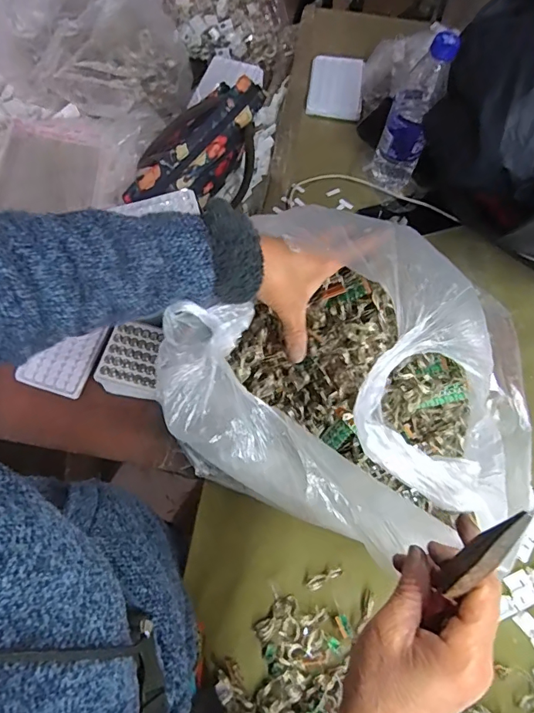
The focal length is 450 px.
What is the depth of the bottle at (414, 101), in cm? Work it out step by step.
Edges: (443, 30), (384, 188)
True size ≈ 23.4 cm
Apparent size = √((443 - 384)² + (188 - 30)²) = 169 px
Depth = focal length × true size / apparent size = 450 × 23.4 / 169 = 62.3 cm
